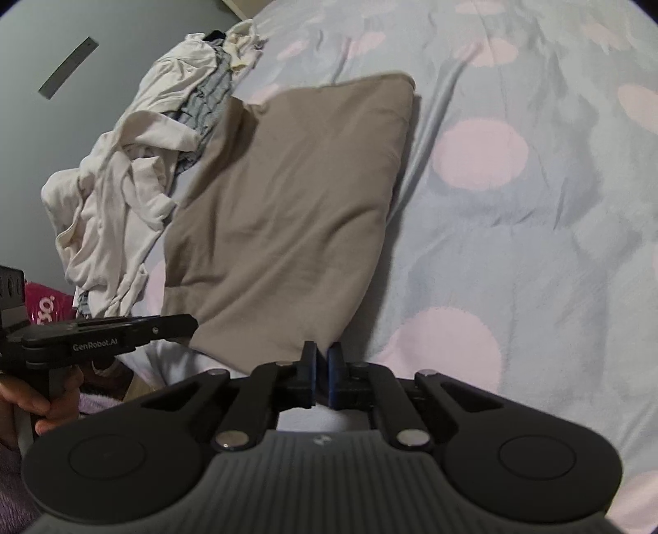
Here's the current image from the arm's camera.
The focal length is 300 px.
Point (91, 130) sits 43 inches from the camera.
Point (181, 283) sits 10 inches from the camera.
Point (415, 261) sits 7 inches from the camera.
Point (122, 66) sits 43 inches from the camera.
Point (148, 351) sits 12 inches from the camera.
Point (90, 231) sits 15 inches from the camera.
